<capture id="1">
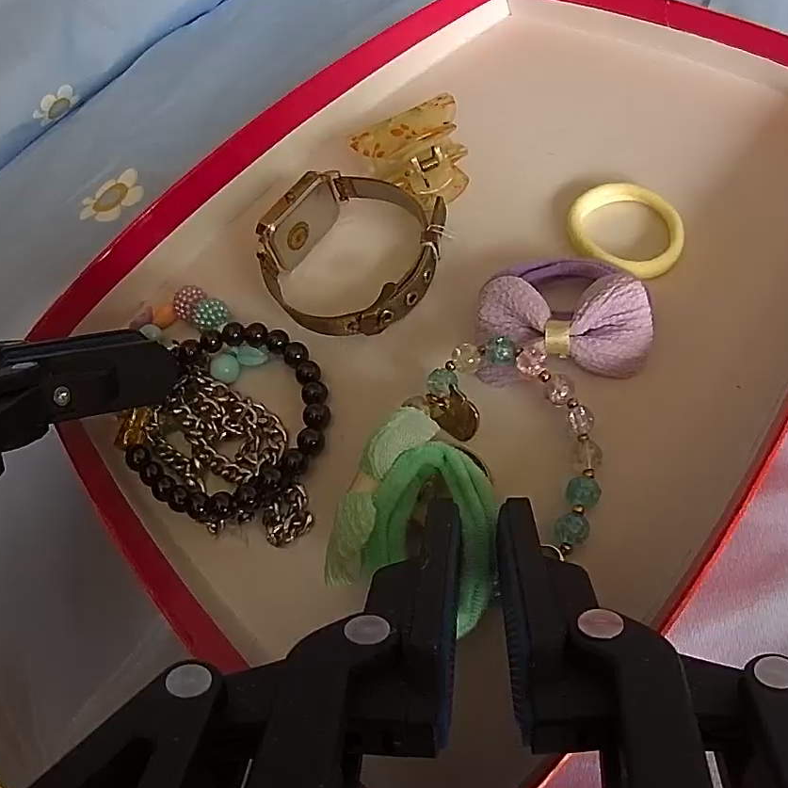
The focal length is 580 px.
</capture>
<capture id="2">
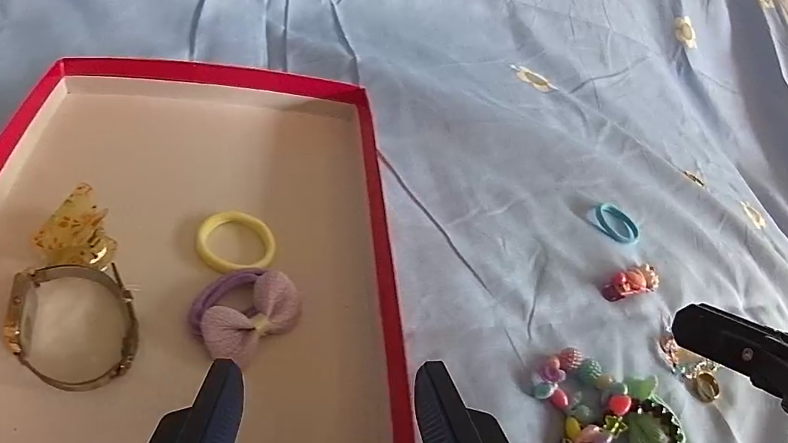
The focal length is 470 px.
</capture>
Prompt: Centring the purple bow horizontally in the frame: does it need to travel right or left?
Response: Right

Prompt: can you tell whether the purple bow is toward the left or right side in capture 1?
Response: Right

